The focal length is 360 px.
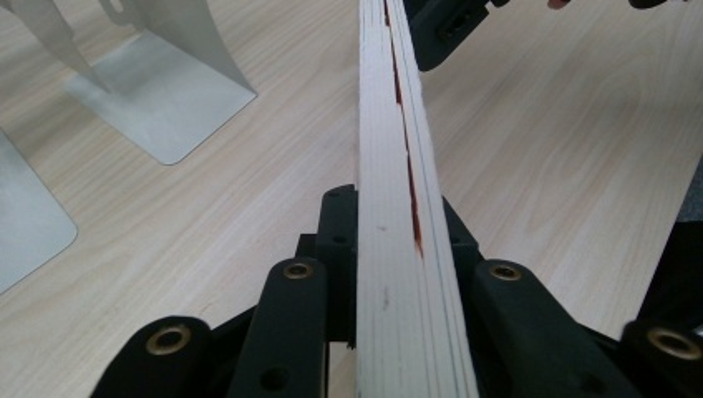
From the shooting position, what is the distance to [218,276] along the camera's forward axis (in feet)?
0.66

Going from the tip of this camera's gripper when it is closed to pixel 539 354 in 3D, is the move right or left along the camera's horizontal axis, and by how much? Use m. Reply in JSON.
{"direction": "right", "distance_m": 0.018}

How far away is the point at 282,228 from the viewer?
215 millimetres

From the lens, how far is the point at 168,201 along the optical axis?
22.5 centimetres

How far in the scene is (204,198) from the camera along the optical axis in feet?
0.74

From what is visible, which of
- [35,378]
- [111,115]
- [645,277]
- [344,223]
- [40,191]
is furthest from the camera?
[111,115]

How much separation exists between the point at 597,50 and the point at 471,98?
0.416ft

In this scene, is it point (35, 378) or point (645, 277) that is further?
point (645, 277)

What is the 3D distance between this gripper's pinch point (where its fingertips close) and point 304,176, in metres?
0.13

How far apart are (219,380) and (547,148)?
249 millimetres

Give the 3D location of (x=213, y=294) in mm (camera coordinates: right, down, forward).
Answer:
(-75, 52, 195)

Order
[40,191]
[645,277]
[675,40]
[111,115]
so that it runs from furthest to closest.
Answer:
1. [675,40]
2. [111,115]
3. [40,191]
4. [645,277]

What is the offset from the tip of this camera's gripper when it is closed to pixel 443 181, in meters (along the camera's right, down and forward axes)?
(0.050, -0.017, 0.119)

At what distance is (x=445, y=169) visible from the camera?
23.5 cm

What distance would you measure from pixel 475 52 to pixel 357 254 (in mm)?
274

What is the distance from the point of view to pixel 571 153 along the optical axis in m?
0.24

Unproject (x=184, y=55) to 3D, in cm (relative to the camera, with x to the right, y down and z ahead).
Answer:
(-13.6, -11.7, 29.3)

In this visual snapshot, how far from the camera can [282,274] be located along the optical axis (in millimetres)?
74

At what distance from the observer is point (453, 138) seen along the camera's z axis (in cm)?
24.9

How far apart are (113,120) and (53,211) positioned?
76 mm

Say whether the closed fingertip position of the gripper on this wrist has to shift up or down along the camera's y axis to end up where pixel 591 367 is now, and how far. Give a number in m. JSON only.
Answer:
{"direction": "down", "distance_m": 0.017}

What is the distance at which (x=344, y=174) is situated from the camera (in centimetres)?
23.4

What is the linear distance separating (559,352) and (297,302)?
4.3 centimetres

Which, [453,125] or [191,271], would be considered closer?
[191,271]

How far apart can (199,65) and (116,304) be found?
0.19 metres

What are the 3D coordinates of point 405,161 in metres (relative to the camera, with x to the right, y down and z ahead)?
(0.014, -0.009, 0.090)

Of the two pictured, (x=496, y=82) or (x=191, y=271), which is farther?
(x=496, y=82)
